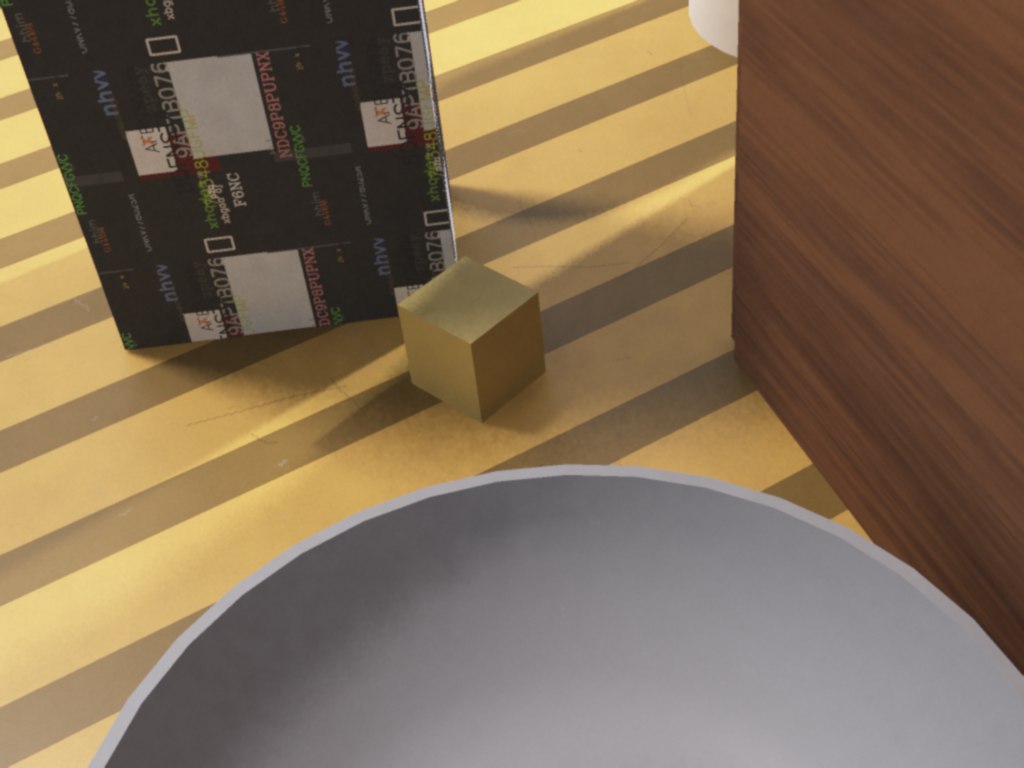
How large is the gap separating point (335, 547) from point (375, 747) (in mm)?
41

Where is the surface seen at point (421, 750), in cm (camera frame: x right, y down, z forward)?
(-1.8, 7.4, 28.0)

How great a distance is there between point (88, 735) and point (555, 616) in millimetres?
103

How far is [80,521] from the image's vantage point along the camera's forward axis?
1.131 feet

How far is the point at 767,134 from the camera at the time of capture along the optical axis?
30.7 cm

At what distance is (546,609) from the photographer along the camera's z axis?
0.953 ft

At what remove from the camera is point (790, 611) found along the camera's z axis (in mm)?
276

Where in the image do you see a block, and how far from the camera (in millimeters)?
(473, 338), 341 millimeters

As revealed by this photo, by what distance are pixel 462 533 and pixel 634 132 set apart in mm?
206

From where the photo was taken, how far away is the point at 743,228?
13.21 inches

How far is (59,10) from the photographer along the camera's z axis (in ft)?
1.061

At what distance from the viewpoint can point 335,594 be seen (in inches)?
11.10

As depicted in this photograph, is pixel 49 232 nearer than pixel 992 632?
No

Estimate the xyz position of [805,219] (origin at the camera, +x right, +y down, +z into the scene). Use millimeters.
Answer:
(63, -36, 301)

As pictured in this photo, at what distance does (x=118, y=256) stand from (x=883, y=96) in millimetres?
209

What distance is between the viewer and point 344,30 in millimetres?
333

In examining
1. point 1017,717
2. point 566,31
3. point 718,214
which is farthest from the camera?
point 566,31
